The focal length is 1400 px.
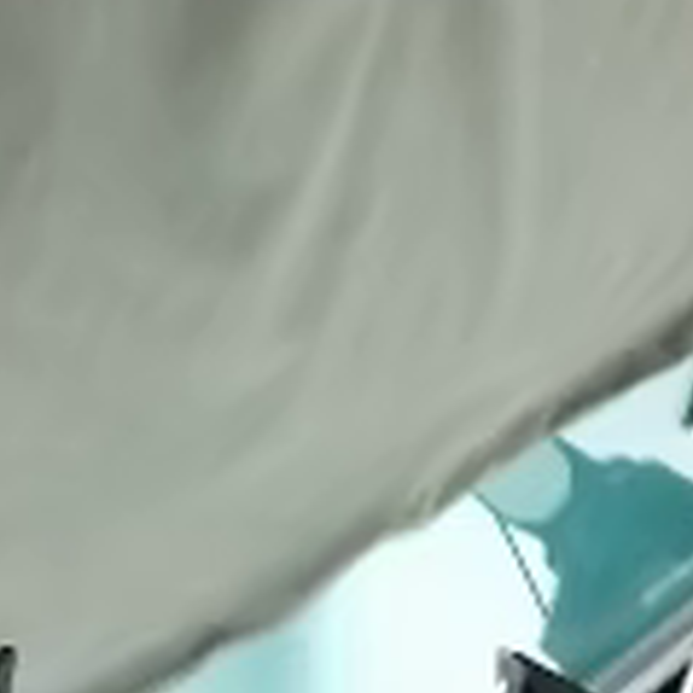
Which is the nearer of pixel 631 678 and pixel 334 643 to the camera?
pixel 334 643

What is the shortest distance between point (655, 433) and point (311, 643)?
178mm

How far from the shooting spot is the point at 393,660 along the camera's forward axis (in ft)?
1.514

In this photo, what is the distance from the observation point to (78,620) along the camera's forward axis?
328 millimetres

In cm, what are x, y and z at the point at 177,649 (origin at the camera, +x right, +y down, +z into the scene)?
(-4.5, 8.0, 36.4)

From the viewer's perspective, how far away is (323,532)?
0.388 metres

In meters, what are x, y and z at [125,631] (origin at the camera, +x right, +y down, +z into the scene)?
(-0.055, 0.071, 0.343)

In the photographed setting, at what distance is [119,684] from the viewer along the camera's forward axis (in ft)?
1.157

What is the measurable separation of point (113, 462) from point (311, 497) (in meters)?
0.079

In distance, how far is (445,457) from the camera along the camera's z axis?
0.417 metres

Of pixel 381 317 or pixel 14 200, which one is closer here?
pixel 14 200

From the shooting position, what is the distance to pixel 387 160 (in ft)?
1.082

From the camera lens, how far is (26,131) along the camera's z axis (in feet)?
0.827

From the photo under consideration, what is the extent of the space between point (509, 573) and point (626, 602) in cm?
12.2

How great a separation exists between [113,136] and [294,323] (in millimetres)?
80

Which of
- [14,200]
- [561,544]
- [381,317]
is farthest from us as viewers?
[561,544]

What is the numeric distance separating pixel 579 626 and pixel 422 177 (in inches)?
11.39

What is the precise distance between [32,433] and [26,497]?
0.054 ft

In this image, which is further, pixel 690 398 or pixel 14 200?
pixel 690 398

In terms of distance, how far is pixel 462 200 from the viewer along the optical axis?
360mm

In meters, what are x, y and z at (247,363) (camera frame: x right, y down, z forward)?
(-0.023, 0.004, 0.328)

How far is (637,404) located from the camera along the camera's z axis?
1.654 ft

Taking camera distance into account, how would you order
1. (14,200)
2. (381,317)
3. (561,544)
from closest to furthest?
(14,200) < (381,317) < (561,544)
